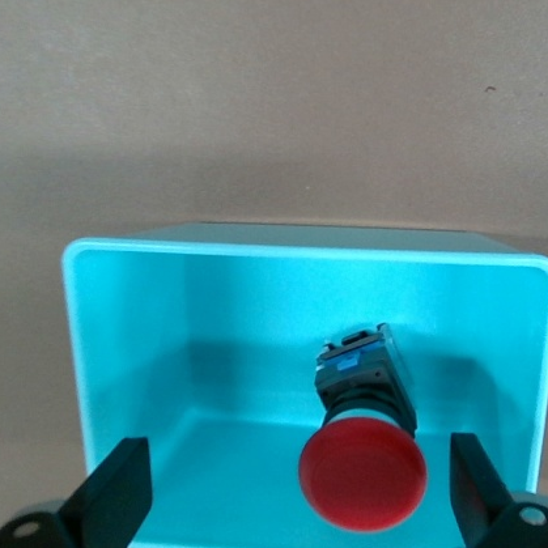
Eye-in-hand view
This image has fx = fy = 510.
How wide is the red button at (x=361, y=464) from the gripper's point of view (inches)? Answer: About 1.4in.
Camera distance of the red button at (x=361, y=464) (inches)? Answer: About 5.7in.
